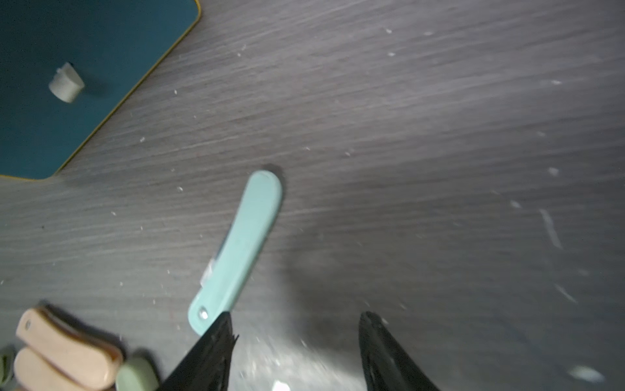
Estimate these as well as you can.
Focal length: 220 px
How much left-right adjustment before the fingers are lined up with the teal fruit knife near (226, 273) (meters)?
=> left 0.045 meters
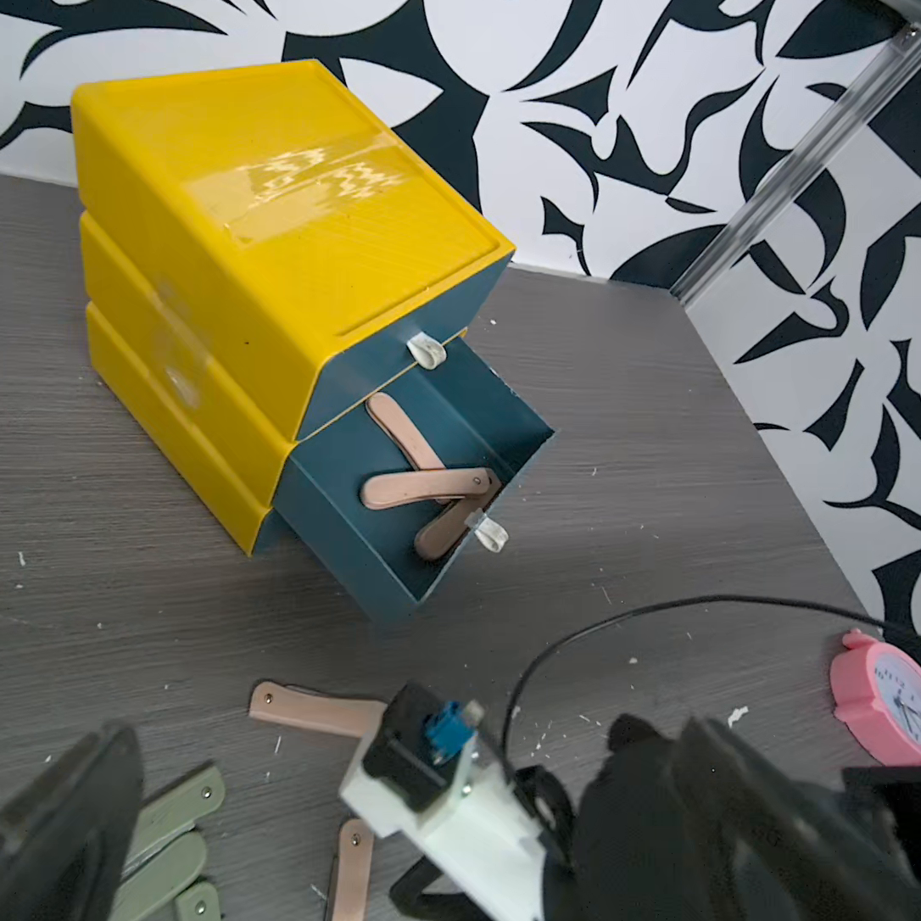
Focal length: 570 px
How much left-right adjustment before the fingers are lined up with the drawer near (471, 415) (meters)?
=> right 0.060 meters
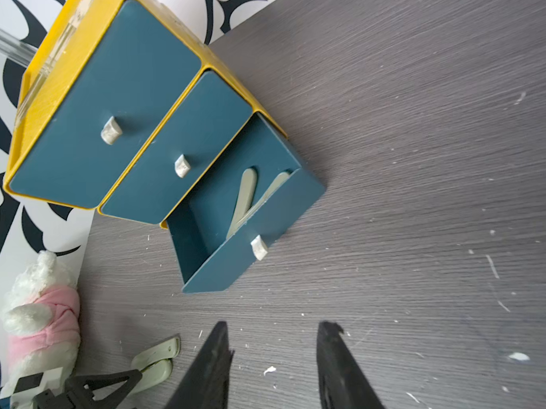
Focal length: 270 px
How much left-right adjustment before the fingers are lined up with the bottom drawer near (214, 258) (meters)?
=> left 0.072 meters
